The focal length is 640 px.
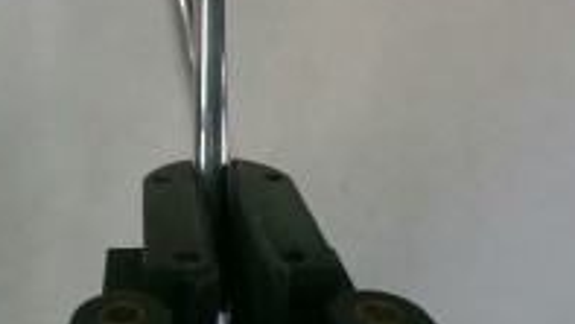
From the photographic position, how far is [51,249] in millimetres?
151

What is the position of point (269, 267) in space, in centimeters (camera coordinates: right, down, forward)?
(-0.2, 1.3, 7.9)

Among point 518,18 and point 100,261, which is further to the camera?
point 518,18

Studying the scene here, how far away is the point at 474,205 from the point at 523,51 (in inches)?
1.93

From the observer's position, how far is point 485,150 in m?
0.193

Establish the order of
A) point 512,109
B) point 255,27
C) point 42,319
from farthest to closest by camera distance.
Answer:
point 512,109 → point 255,27 → point 42,319

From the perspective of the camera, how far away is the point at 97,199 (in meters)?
0.156

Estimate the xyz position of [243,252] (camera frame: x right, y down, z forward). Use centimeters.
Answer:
(-0.6, 1.3, 9.0)

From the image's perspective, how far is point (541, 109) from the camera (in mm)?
201

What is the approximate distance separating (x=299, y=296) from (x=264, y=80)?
4.13 inches

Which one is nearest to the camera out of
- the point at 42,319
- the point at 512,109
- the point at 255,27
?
the point at 42,319

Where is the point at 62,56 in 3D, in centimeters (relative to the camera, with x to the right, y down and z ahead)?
(-5.8, -2.7, 15.7)

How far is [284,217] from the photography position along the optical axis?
0.090m

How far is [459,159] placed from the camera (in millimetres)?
190

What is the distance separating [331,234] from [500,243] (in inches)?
1.96

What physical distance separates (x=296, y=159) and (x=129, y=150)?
0.147 ft

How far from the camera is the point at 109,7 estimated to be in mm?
163

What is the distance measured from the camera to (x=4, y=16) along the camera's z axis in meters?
0.154

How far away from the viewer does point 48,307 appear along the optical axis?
0.488 ft

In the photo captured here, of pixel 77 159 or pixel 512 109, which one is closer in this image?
pixel 77 159

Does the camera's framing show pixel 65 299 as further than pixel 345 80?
No

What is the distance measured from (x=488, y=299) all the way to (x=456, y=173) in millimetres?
36

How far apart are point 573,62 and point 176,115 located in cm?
12.0
